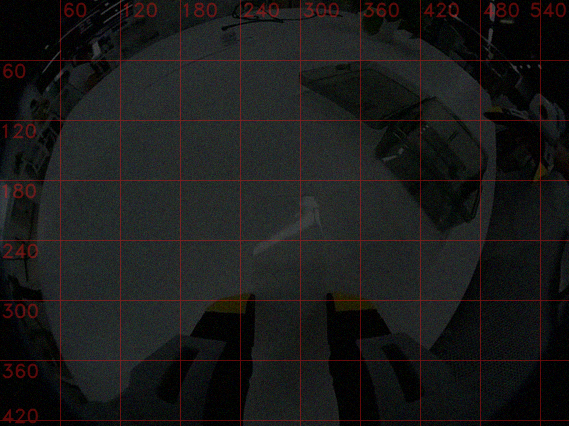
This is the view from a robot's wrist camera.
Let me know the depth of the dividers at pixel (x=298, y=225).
145 mm.
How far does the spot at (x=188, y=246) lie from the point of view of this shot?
135 mm.
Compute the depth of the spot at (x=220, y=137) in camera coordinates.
174 mm.
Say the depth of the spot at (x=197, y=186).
154 mm.
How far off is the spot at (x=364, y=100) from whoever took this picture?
168 mm.
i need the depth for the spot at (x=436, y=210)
148 mm.
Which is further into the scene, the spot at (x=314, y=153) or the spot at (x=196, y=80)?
The spot at (x=196, y=80).
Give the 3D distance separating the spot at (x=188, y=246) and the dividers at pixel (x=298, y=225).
91 mm.
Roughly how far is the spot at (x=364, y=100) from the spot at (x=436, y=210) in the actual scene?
141 mm.
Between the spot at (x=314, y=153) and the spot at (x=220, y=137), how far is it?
97 mm.
